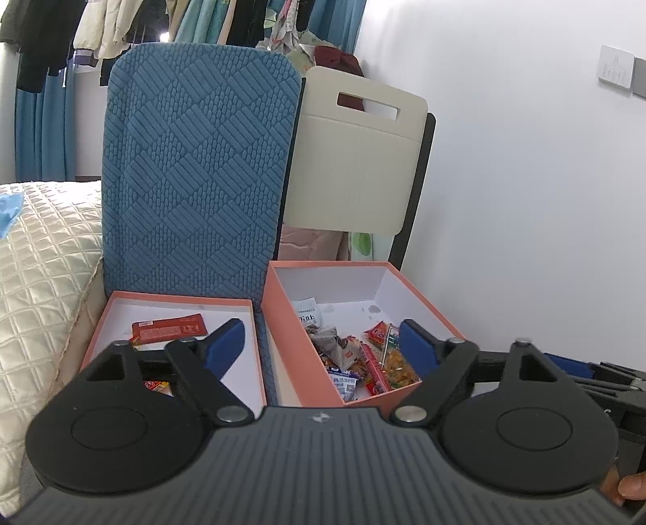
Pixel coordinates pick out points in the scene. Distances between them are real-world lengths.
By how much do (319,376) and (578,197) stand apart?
59.9 cm

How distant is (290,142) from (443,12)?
2.875ft

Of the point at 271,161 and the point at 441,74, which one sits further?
the point at 441,74

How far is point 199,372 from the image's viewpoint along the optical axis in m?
0.077

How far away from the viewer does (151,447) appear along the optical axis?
0.045m

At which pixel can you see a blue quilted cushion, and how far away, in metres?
[198, 170], 0.502 metres

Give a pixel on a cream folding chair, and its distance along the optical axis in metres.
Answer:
[359,158], 0.609 metres

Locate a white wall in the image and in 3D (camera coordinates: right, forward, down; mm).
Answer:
(525,202), at (470, 578, -127)

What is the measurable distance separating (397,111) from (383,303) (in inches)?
17.80

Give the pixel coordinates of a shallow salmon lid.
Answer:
(117, 311)

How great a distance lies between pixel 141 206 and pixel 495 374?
0.591 m

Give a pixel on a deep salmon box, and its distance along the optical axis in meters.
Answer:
(420,299), 0.642 meters

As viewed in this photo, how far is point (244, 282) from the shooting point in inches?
25.03

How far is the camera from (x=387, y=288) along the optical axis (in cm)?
72.4

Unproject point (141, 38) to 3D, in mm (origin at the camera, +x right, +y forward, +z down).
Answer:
(-855, 973, -1043)

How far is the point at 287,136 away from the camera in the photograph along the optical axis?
20.24 inches

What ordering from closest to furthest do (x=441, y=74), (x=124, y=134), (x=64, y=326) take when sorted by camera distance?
(x=64, y=326)
(x=124, y=134)
(x=441, y=74)

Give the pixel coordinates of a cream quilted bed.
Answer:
(40, 263)

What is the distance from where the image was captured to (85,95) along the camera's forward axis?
1.620 meters

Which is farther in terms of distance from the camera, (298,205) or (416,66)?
(416,66)

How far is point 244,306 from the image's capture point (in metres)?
0.648

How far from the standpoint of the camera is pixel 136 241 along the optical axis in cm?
52.9

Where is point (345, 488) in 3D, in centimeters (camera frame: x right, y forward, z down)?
(0.4, 4.1, 4.0)
